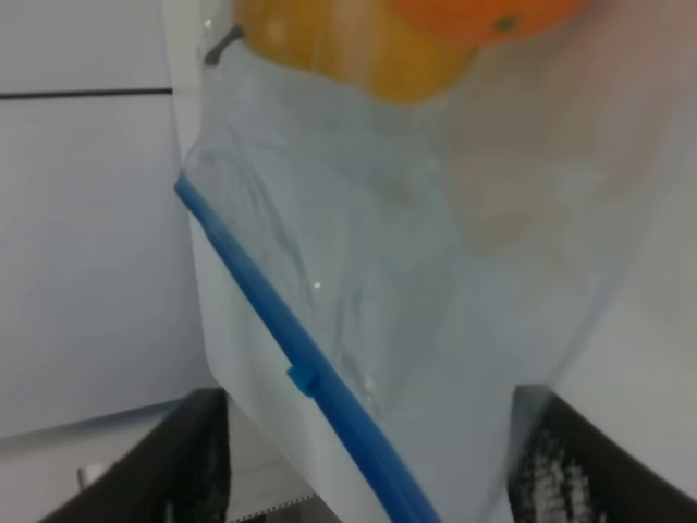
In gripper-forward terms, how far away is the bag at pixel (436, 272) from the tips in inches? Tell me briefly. 6 inches in the pointing direction.
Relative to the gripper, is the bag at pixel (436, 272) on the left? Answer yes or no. no
